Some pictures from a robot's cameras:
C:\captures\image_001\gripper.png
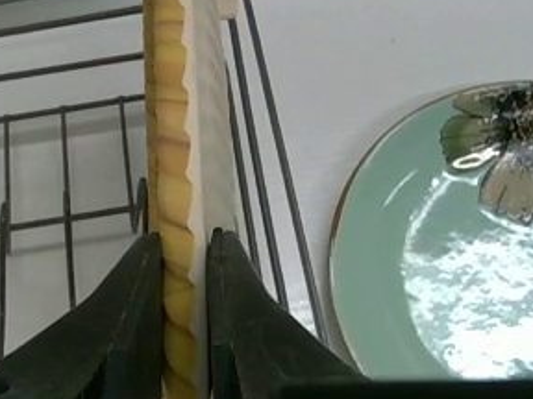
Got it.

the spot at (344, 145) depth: 38 centimetres
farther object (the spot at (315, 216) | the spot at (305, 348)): the spot at (315, 216)
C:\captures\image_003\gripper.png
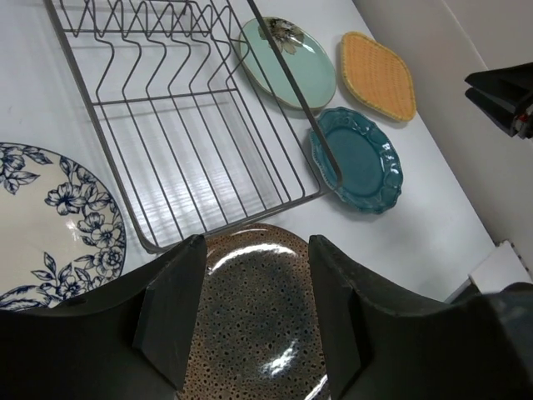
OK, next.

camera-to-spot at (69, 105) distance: 39 centimetres
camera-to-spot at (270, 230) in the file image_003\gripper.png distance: 44 centimetres
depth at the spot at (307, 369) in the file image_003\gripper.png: 40 centimetres
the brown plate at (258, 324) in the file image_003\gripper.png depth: 39 centimetres
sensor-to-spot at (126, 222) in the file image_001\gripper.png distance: 36 centimetres
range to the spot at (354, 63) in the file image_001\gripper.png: 40 centimetres
